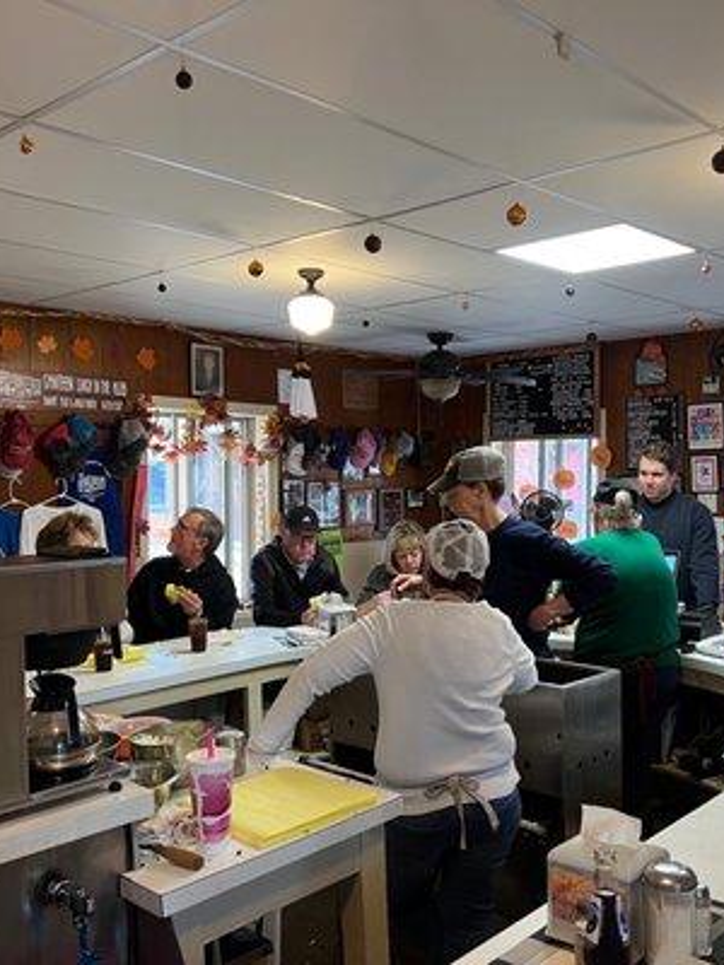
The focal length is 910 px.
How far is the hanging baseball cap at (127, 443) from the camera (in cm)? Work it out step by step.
Edges: (134, 415), (123, 480)
True span ≈ 37.8 cm
Apparent span = sqrt((134 - 123)^2 + (480 - 415)^2) = 66 px
Distance from the camera = focal length * true span / apparent span = 910 * 37.8 / 66 = 521.2 cm
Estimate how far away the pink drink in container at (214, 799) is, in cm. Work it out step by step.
Edges: (210, 747), (216, 851)
True span ≈ 20.8 cm
Apparent span = sqrt((216 - 210)^2 + (851 - 747)^2) = 104 px
Distance from the camera = focal length * true span / apparent span = 910 * 20.8 / 104 = 182.0 cm
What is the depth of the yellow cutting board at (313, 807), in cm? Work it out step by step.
Edges: (232, 837), (377, 788)
True span ≈ 34.1 cm
Apparent span = sqrt((377 - 232)^2 + (837 - 788)^2) = 153 px
Distance from the camera = focal length * true span / apparent span = 910 * 34.1 / 153 = 202.8 cm
